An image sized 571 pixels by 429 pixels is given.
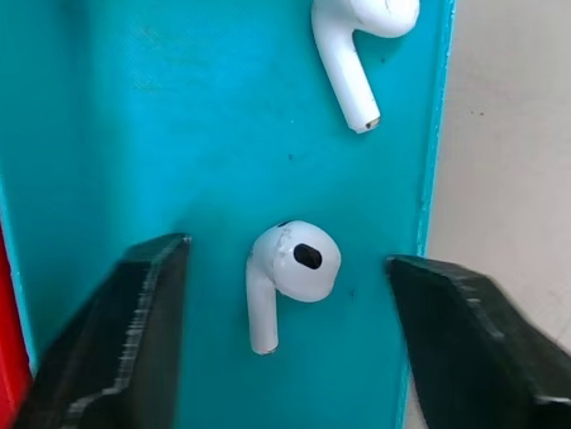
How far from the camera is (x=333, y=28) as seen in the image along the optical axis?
9.2cm

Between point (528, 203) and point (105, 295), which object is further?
point (528, 203)

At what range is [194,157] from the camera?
0.10 metres

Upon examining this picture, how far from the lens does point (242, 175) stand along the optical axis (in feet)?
0.33

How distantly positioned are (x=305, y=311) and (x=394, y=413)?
0.100ft

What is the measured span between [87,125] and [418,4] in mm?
65

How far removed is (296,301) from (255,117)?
4.1 centimetres

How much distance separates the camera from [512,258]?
4.63 inches

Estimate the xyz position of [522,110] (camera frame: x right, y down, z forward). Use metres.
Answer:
(0.049, -0.021, 0.108)

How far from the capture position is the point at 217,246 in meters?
0.11

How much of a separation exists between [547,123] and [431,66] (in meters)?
0.03

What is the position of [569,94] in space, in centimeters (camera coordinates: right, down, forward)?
(5.8, -2.5, 10.8)

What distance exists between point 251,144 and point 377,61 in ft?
0.10

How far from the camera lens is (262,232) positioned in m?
0.10

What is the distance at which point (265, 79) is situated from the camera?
0.10m

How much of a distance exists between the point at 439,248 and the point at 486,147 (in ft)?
0.08

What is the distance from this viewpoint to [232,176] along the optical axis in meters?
0.10

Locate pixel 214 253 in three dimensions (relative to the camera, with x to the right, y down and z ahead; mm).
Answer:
(-15, 8, 106)

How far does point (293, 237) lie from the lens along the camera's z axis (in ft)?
0.32

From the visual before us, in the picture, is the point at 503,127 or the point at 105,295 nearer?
the point at 105,295

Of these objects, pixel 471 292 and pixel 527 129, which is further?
pixel 527 129
